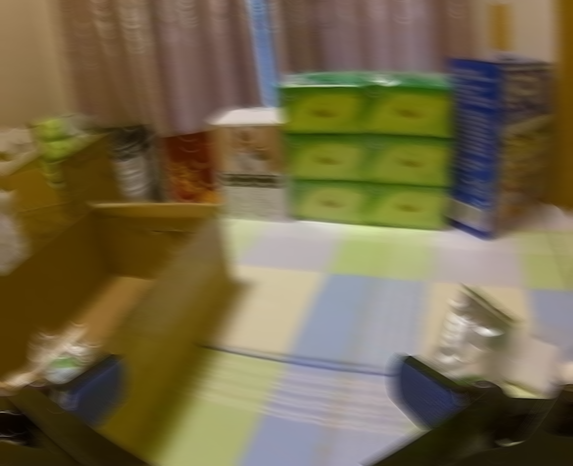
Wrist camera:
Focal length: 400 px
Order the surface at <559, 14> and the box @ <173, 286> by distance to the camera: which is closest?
Going with the box @ <173, 286>.
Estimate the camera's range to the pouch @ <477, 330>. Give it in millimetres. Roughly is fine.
About 371 millimeters from the camera.
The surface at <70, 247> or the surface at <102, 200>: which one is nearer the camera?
The surface at <70, 247> sits closer.
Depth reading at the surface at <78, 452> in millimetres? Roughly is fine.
54 millimeters from the camera.
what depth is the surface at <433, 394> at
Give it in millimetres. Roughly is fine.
That's 101 millimeters.
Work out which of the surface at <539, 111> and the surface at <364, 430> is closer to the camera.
The surface at <364, 430> is closest.
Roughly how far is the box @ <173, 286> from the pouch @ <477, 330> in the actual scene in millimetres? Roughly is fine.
Around 307 millimeters, point to point.
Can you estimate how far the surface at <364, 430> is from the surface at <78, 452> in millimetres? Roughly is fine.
Best guess: 335 millimeters.
